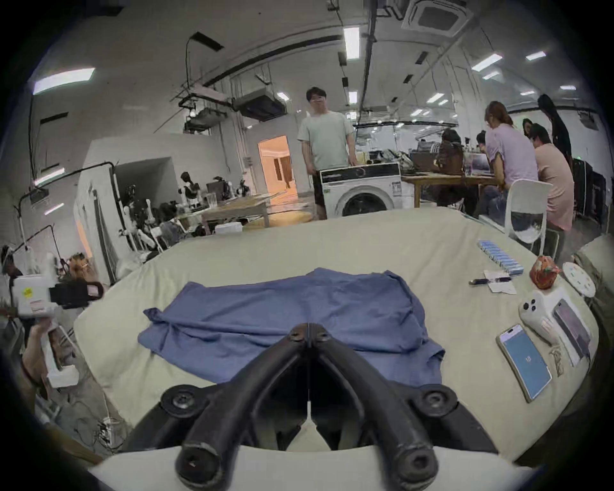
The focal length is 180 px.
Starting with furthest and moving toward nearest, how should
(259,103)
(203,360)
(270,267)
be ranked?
(259,103) → (270,267) → (203,360)

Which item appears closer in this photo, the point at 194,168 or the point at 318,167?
the point at 318,167

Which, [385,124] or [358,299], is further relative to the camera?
[385,124]

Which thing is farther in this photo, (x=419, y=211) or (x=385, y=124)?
(x=385, y=124)

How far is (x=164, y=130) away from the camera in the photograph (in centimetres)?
362.4

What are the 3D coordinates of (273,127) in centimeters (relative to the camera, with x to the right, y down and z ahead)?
(-116.8, -412.2, 538.5)

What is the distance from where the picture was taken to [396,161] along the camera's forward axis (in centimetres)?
127.3

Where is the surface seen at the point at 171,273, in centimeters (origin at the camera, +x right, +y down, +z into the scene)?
(-62.4, 12.6, 68.0)

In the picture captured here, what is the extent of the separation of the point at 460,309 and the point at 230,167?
6687 millimetres

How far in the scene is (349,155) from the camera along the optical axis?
1675 millimetres

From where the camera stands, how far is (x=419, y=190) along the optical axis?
114.9 centimetres

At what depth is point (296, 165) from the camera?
5.85m

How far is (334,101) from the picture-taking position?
5.92 metres

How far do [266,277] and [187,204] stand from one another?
3739mm

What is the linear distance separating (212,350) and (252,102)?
5765mm

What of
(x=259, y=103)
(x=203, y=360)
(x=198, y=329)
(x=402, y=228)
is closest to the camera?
(x=203, y=360)

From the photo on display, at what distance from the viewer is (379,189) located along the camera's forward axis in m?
1.19

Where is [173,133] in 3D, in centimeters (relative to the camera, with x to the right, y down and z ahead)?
(-379.6, -321.5, 360.0)

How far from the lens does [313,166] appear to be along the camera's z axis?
68.22 inches

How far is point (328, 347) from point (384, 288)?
0.31m

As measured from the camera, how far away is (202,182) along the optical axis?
474.6cm

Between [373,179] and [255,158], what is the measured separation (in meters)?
5.88

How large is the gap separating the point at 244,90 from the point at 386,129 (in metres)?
5.80
